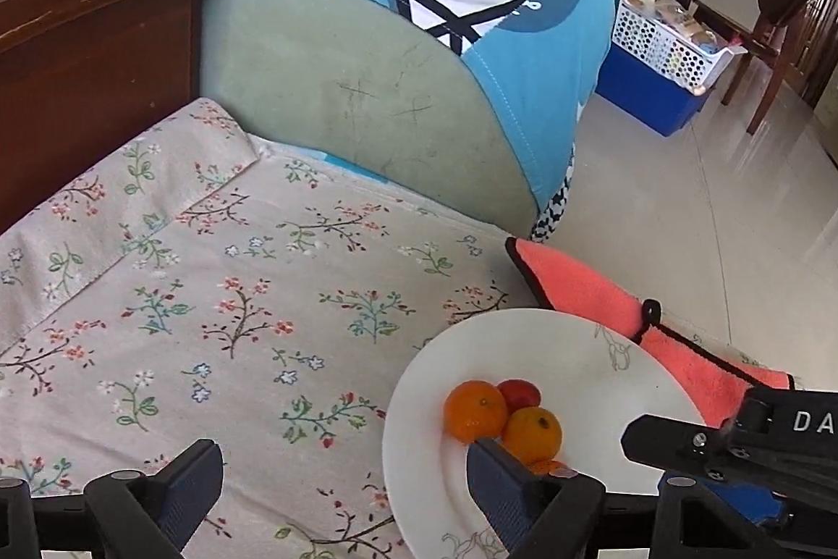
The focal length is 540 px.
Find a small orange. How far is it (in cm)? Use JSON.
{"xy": [477, 408], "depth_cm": 25.7}
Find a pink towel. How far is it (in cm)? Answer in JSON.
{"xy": [569, 287], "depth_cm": 34.3}
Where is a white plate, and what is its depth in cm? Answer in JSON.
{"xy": [598, 381], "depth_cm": 30.3}
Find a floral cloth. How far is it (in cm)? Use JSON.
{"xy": [220, 284], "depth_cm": 32.5}
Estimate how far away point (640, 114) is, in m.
1.471
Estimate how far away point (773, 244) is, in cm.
117.1
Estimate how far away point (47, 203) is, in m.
0.295
